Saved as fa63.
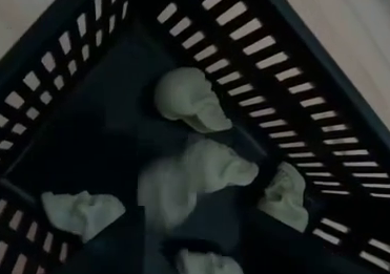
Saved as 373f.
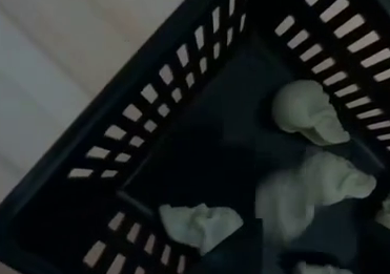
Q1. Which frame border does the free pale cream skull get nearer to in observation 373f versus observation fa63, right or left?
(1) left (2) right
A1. 2

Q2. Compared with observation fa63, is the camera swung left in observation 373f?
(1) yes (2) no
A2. 1

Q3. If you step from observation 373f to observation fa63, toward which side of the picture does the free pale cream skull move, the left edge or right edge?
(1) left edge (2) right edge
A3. 1

